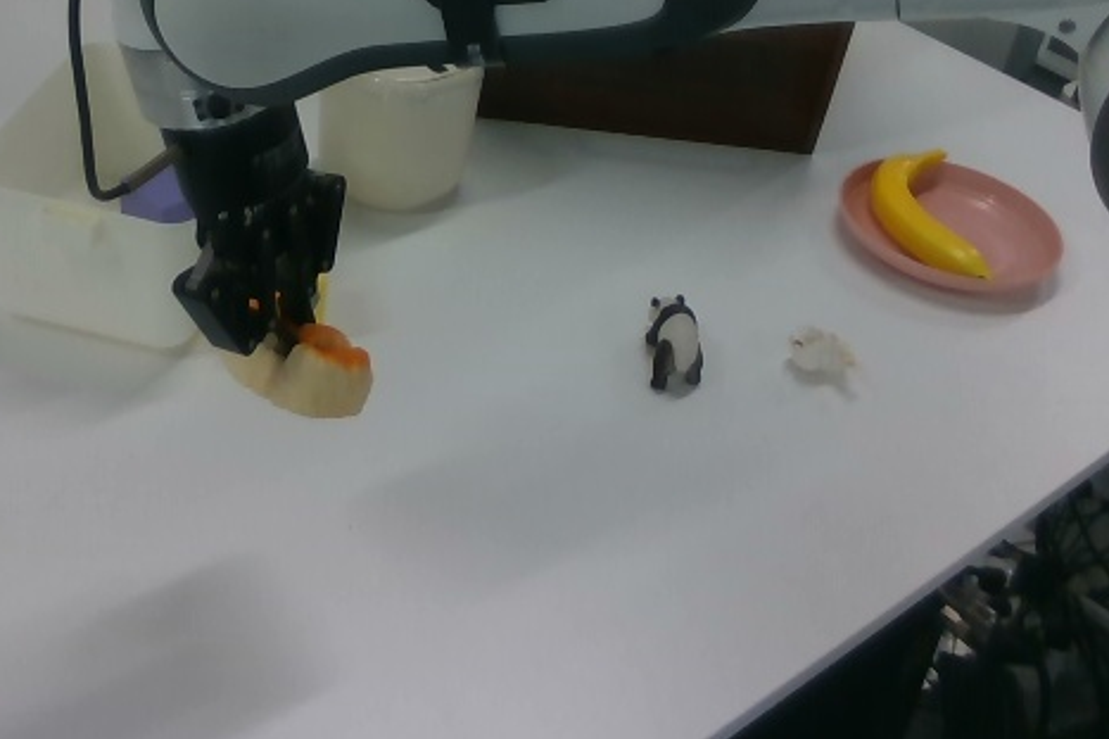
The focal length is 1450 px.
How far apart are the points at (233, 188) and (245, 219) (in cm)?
3.4
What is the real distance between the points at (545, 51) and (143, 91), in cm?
25.0
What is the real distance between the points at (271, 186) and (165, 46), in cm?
17.6
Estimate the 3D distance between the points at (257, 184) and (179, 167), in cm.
4.4
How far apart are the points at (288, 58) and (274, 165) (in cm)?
17.9
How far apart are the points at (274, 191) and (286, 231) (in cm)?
5.6
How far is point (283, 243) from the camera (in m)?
0.825
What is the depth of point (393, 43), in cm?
58.9
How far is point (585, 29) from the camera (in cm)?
57.0
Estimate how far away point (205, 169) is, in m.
0.763
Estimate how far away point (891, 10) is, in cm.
58.3
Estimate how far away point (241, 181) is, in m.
0.765
